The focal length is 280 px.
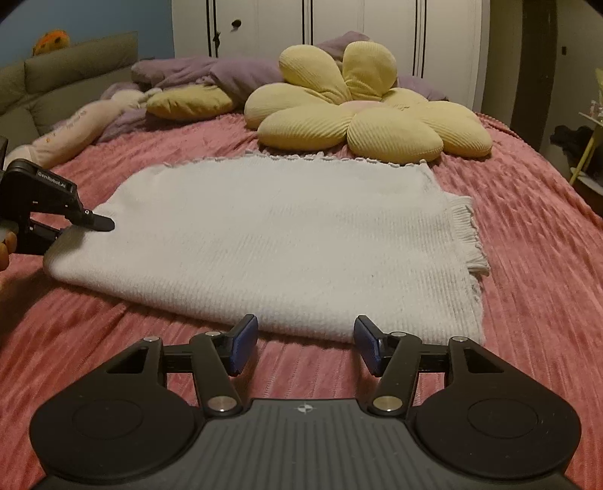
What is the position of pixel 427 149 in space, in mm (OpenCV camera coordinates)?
(180, -154, 365)

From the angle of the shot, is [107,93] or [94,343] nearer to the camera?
[94,343]

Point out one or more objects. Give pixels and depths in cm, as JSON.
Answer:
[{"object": "yellow flower-shaped corduroy cushion", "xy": [369, 113], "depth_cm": 42.5}, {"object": "pink ridged bedspread", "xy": [528, 271], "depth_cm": 20.4}]

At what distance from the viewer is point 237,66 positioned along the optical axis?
67.1cm

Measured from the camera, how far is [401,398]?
0.188ft

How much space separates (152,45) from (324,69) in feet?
6.954

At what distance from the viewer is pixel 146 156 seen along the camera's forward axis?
1.612ft

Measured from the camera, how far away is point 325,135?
0.416 m

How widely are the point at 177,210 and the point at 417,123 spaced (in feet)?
1.214

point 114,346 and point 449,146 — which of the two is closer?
point 114,346

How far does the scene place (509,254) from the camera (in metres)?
0.224

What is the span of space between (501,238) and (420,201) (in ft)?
0.324

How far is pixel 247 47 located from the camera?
173.7 centimetres

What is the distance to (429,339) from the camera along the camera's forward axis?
158 millimetres

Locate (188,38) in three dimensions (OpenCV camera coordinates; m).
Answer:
(-1.009, -1.873, 1.744)

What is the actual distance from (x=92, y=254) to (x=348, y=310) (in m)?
0.237

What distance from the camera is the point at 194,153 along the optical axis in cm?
48.5

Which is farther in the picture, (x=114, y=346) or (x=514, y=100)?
(x=514, y=100)
